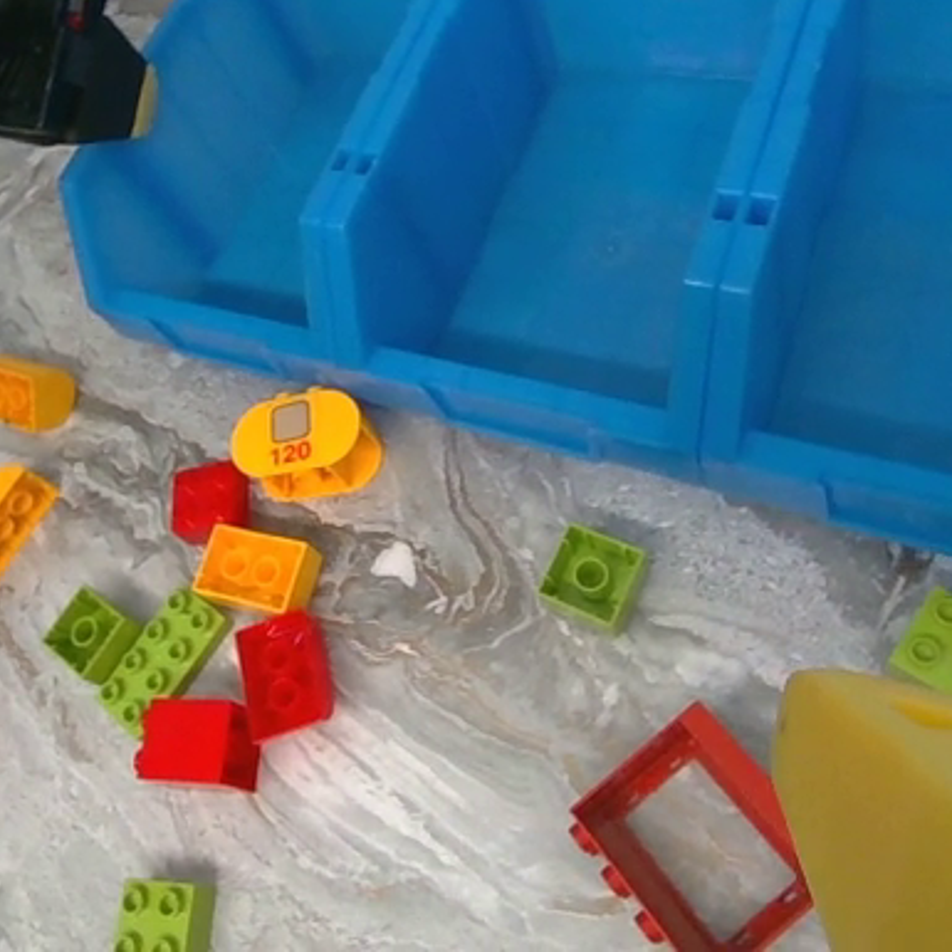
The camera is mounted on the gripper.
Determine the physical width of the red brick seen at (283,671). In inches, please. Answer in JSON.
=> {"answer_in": 1.4}
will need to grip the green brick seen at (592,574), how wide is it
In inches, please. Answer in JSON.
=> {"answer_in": 1.3}
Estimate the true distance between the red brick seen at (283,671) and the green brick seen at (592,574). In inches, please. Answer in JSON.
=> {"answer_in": 5.1}
